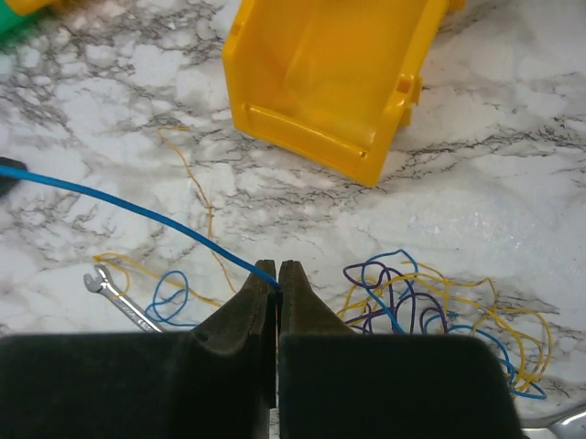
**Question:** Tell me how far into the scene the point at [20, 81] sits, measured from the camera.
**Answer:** about 382 millimetres

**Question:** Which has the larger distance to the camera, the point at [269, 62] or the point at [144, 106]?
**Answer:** the point at [144, 106]

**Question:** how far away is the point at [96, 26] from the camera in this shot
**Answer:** about 361 millimetres

